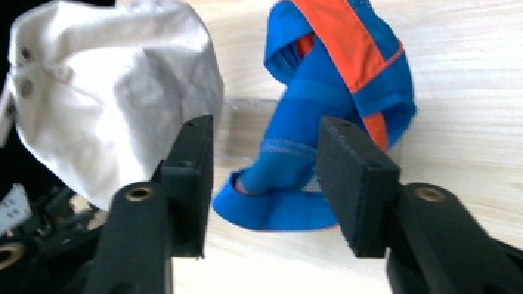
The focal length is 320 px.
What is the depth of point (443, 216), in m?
0.06
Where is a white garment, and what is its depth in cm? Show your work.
Position in the image: (114, 77)
Endpoints: (85, 196), (131, 5)
Size in pixels = √((131 − 85)² + (196 − 5)²) = 196 px
True size ≈ 16.4 cm
Depth = focal length × true size / size in pixels = 320 × 16.4 / 196 = 26.8 cm
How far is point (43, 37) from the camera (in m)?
0.25
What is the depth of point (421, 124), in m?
0.31
